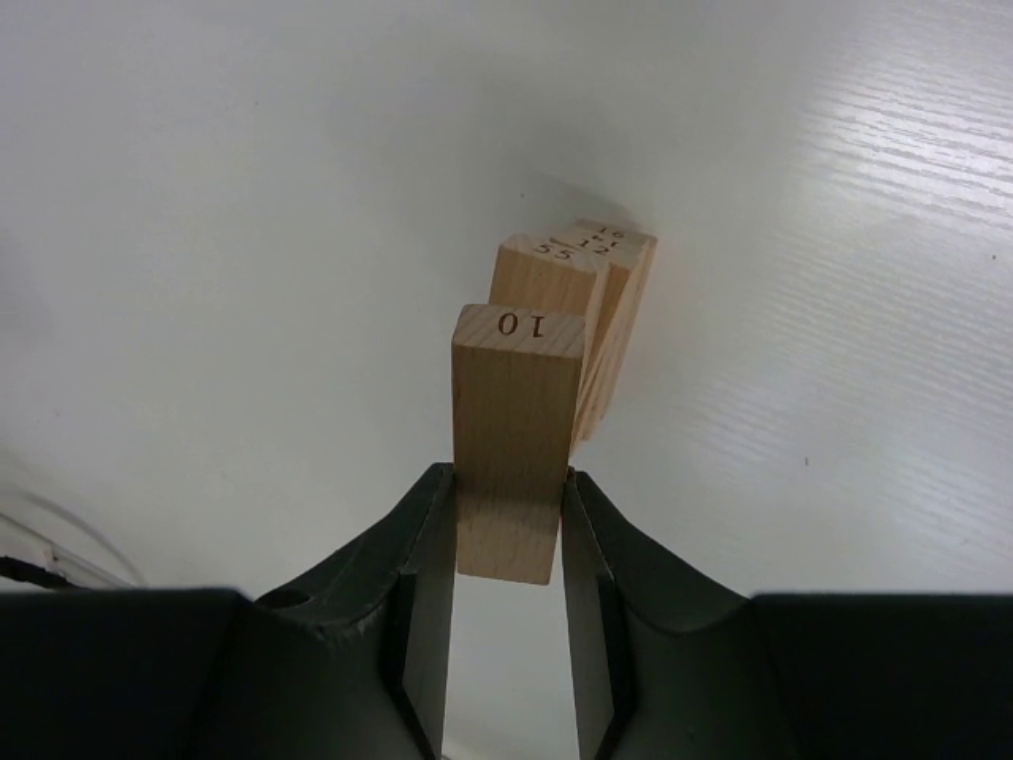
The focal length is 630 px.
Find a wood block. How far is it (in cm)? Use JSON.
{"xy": [515, 357], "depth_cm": 11.3}
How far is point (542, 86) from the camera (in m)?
0.222
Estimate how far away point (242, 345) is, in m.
0.328
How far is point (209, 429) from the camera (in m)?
0.366
